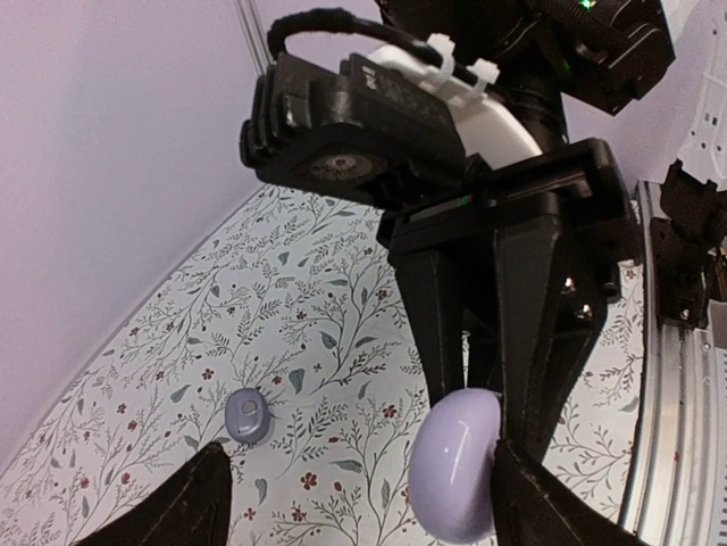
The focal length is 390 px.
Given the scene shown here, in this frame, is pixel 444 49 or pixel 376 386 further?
pixel 376 386

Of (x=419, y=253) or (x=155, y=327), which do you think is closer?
(x=419, y=253)

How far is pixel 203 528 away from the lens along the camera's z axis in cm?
7.6

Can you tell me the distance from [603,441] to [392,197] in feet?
1.082

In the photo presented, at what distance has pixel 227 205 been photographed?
2.465 feet

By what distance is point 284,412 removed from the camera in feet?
1.280

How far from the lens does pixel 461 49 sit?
0.141 metres

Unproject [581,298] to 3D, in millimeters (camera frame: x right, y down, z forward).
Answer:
(75, 10, 117)

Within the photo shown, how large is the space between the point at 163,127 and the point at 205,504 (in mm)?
668

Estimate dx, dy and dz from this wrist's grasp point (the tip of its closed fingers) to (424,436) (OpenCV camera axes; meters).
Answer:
(0.018, -0.002, 0.012)

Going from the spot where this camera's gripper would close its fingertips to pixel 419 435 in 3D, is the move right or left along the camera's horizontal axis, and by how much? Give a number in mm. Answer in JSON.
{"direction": "right", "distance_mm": 17}

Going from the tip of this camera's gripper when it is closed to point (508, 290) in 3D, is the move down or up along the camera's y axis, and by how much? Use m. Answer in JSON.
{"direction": "up", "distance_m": 0.045}

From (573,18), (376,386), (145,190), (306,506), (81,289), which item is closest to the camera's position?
(573,18)

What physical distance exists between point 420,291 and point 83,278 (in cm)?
59.6

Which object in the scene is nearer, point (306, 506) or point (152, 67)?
point (306, 506)

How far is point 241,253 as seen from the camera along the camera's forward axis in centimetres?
62.8

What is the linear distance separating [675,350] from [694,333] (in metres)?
0.041

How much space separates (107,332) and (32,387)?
0.166 meters

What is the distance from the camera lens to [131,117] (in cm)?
53.1

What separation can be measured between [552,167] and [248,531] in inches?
14.67

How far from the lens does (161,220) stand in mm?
625

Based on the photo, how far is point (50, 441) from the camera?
40.3cm

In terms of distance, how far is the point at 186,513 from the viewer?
6.5 cm

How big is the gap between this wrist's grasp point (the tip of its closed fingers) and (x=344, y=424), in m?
0.291

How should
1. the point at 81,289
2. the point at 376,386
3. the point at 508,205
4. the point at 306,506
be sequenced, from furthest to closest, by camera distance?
1. the point at 81,289
2. the point at 376,386
3. the point at 306,506
4. the point at 508,205

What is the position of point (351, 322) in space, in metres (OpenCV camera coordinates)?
(-0.010, 0.066, 0.464)

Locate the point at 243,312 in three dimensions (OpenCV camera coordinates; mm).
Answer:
(-162, 61, 520)
